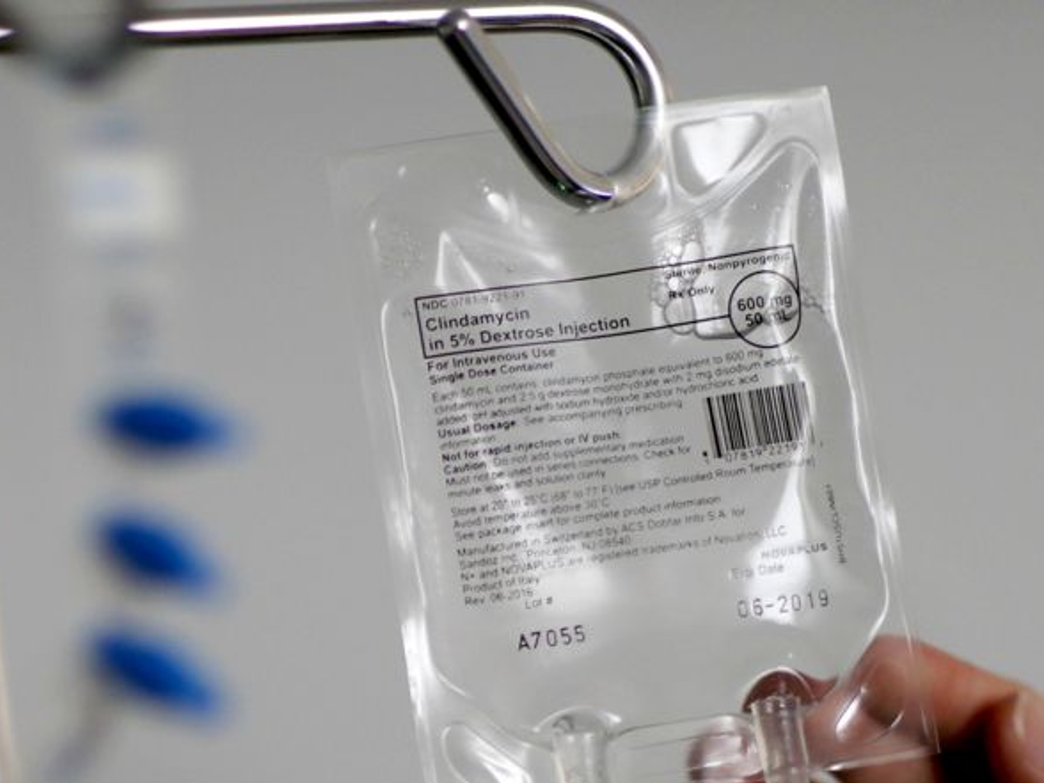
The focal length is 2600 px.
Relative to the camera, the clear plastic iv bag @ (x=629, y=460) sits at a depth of 49.1 centimeters.
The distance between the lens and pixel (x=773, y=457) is 49.4 centimeters.
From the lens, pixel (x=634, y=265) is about 49.2 centimeters away.
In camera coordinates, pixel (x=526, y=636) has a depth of 49.1 centimeters.
